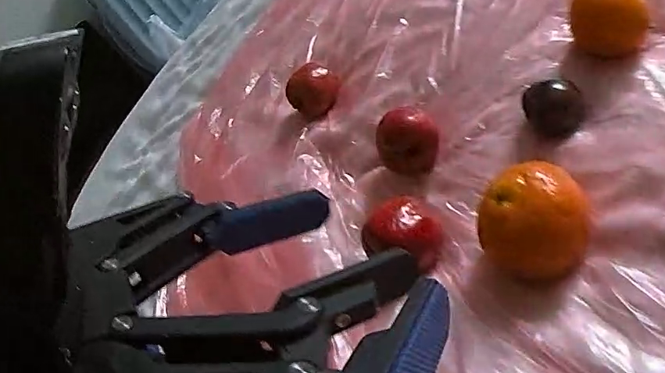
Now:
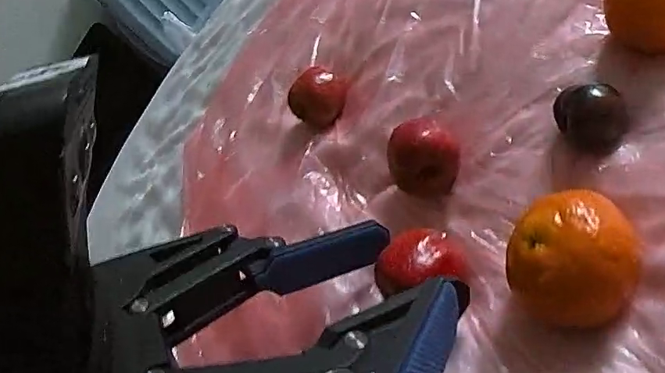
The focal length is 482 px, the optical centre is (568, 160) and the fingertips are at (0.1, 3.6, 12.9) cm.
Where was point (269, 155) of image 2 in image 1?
[265, 140]
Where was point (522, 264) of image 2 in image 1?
[489, 217]
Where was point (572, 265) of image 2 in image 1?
[532, 219]
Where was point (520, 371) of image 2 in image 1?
[486, 315]
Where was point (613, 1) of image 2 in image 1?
[577, 13]
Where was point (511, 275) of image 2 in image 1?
[481, 235]
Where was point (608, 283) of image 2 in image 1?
[562, 238]
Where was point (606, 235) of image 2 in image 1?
[561, 196]
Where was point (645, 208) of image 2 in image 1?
[597, 182]
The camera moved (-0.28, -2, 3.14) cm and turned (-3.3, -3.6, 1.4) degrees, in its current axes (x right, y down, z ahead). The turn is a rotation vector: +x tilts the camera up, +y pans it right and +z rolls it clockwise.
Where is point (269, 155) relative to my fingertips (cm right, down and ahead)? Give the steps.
Same point in image 1: (265, 140)
Lens distortion: too large to triangulate
Estimated depth ~ 23.6 cm
Right of the camera ~ -16.9 cm
Down from the camera ~ -0.3 cm
Offset = (right, down, depth) - fingertips = (-16.9, -0.3, 23.6) - (0.1, 3.6, 12.9) = (-17.0, -3.9, 10.7) cm
If I closed now, would that point be between the fingertips? no
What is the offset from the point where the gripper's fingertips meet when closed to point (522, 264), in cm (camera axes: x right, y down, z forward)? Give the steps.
Same point in image 1: (489, 217)
Lens distortion: small
Corrected for the turn = (489, 217) rotated by (3.3, 3.6, -1.4) degrees = (521, 190)
Parallax in y = 190 - 264 = -74 px
Pixels from centre = 190 - 160 = 30 px
Depth = (focal length * move down - pixels from centre * move ahead) / parallax = (482 * (-2) - 30 * 3.14) / (-74) = (-964 - 94.2) / (-74) = -1058.2 / (-74) = 14.3 cm
Right of the camera = (x - centre x) * depth / focal length = (522 - 568) * 14.3 / 482 = -1.4 cm
Down from the camera = (y - centre y) * depth / focal length = (264 - 160) * 14.3 / 482 = 3.1 cm
Offset = (right, down, depth) - fingertips = (-1.4, 3.1, 14.3) - (0.1, 3.6, 12.9) = (-1.5, -0.5, 1.4) cm
If I closed now, would that point be between the fingertips? maybe
